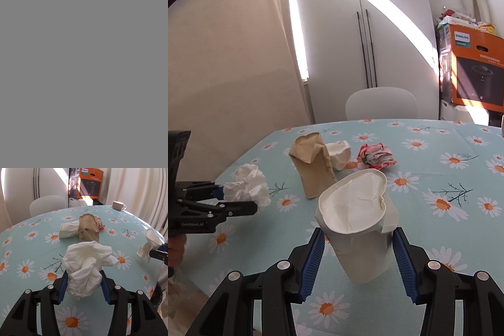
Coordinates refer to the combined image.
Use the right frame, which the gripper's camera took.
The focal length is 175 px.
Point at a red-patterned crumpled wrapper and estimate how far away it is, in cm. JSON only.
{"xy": [377, 155], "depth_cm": 27.3}
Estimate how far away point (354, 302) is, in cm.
13.4
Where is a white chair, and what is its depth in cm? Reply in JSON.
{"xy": [382, 103], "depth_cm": 84.4}
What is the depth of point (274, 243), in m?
0.199
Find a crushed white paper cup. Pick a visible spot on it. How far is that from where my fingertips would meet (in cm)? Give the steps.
Where the fingertips would meet: at (357, 237), depth ≈ 12.9 cm
Crushed white paper cup: at (357, 221), depth ≈ 10.0 cm
Forward = object depth - fingertip depth = 10.0 - 12.9 = -2.9 cm
Right of the fingertips ≈ 0.0 cm
Down from the fingertips ≈ -1.8 cm
Distance = √(forward² + right² + down²) = √((-2.9)² + 0.0² + (-1.8)²) = 3.4 cm
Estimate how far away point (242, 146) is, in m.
0.487
